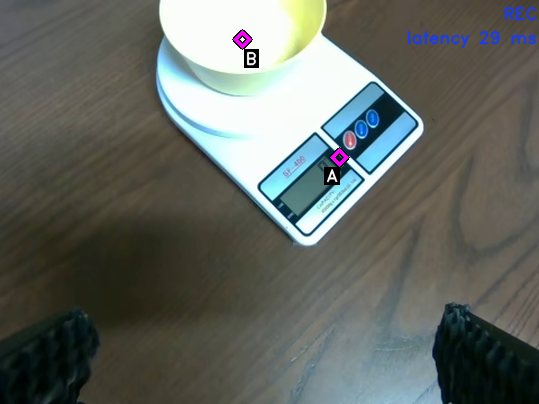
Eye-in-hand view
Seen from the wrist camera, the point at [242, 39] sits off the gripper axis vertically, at 6.1 centimeters up.
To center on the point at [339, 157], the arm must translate right.
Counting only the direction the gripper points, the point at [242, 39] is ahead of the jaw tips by 24.9 centimeters.
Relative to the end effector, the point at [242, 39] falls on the left.
